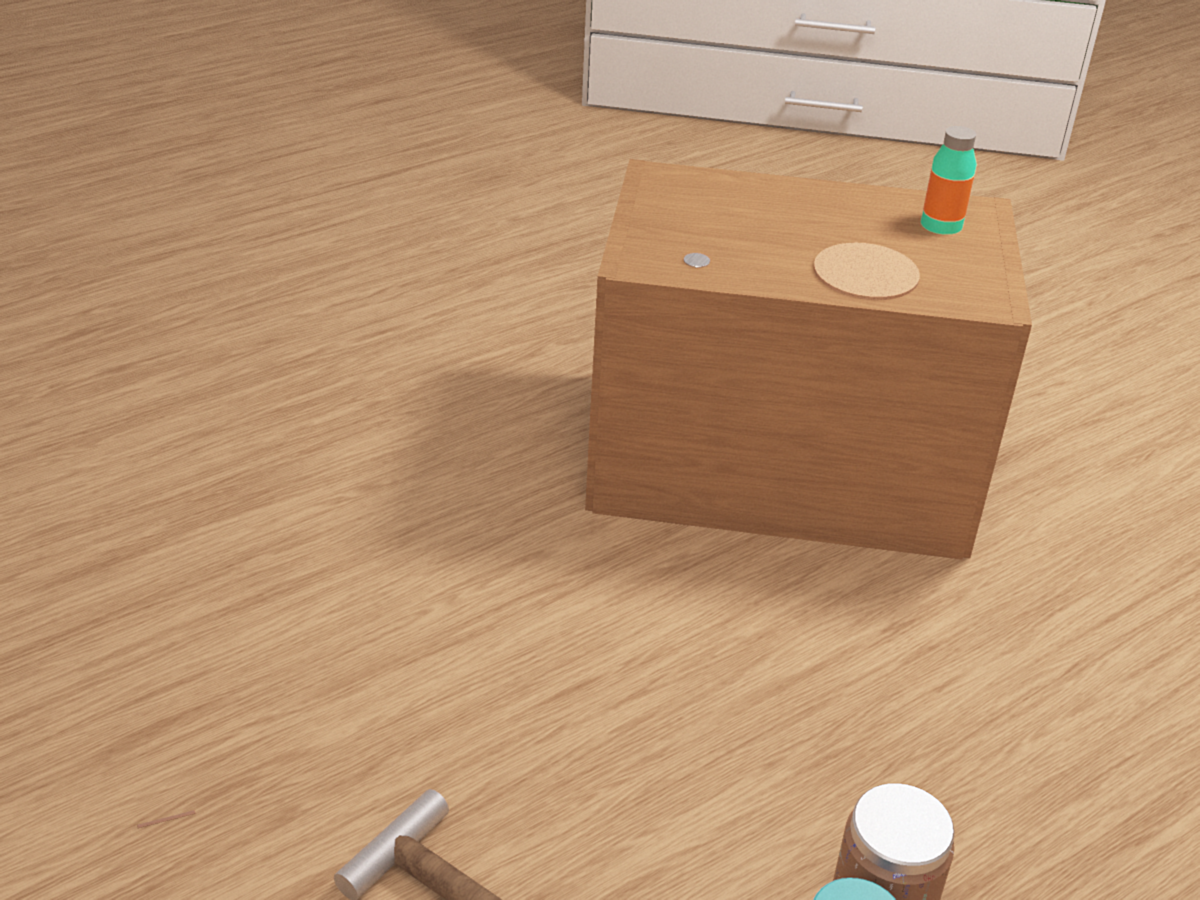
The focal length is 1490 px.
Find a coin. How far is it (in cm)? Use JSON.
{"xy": [696, 260], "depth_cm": 145.4}
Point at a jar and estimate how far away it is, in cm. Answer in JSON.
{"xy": [898, 842], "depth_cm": 111.1}
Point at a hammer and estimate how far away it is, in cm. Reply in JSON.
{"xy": [410, 856], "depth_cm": 120.8}
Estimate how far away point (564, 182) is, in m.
2.199
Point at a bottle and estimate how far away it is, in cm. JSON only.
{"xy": [950, 182], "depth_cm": 148.8}
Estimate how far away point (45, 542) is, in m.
1.522
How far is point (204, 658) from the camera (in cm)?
140.3
